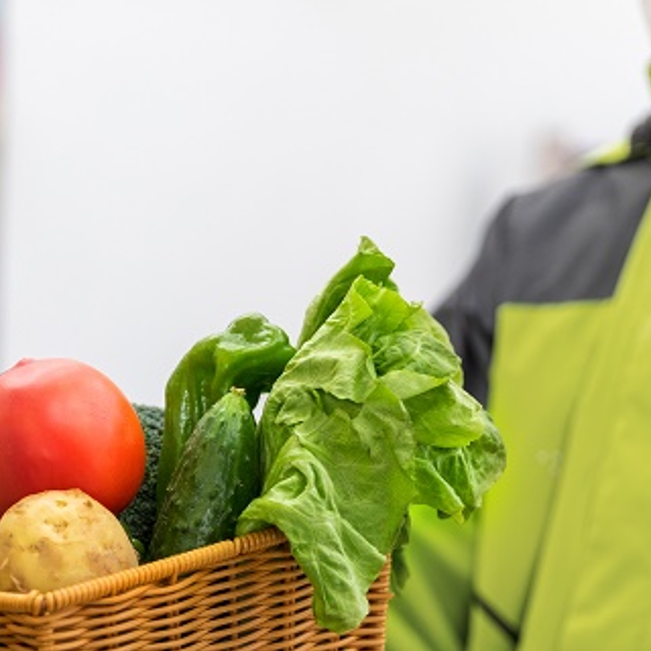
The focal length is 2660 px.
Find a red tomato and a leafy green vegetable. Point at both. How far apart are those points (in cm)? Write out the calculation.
Red tomato: pixel (51, 436), depth ≈ 116.1 cm
Leafy green vegetable: pixel (367, 438), depth ≈ 117.2 cm
Gap in the image plane ≈ 13.8 cm
Depth gap = 117.2 − 116.1 = 1.1 cm
Distance = √(gap in the image plane² + depth gap²) = √(13.8² + 1.1²) = 13.8 cm
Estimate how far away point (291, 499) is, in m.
1.143
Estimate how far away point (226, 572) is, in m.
1.147
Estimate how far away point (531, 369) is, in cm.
164.1
